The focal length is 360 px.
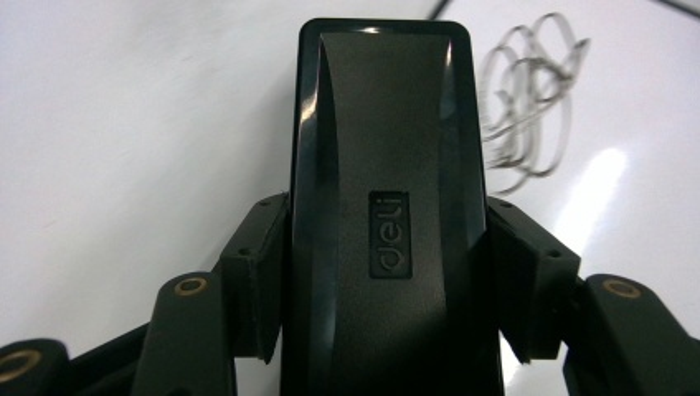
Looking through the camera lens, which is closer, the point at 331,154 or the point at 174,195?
the point at 331,154

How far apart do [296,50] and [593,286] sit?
0.12 m

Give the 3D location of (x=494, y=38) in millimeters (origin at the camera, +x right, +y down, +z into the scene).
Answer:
(54, -60, 134)

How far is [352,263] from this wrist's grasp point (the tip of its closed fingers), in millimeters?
39

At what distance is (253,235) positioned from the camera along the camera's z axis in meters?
0.07

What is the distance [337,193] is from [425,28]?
0.05 m

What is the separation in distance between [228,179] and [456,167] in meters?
0.08

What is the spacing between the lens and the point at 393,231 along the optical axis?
3.05 inches

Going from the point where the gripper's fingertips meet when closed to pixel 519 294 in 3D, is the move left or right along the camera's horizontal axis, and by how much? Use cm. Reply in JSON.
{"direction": "right", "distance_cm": 2.2}

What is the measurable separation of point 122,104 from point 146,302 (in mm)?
75

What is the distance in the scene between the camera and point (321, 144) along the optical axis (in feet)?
0.27

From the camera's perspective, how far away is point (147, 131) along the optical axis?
133 millimetres

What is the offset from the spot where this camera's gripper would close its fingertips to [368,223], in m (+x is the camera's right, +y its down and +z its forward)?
(-0.006, -0.002, -0.036)

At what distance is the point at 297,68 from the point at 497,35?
87 millimetres

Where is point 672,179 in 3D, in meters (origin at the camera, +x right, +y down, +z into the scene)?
(0.108, -0.006, 0.119)

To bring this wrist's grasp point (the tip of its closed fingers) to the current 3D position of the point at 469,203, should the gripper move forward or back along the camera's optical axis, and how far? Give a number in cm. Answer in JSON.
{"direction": "back", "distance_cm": 3.4}

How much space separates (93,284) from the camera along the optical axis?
0.12m

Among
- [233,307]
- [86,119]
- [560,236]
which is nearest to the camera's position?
[233,307]

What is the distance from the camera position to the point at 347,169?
81 mm

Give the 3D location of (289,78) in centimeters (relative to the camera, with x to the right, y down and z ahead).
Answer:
(-2.3, -4.6, 13.7)

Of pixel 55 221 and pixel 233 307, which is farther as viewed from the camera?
pixel 55 221

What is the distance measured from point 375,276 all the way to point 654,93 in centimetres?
12.8

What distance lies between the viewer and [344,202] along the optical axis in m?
0.08

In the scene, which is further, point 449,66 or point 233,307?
point 449,66

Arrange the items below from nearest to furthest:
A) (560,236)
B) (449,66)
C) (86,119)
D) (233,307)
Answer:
1. (233,307)
2. (449,66)
3. (560,236)
4. (86,119)

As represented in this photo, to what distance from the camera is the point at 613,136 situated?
0.12m

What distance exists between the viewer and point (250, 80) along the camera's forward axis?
5.40 inches
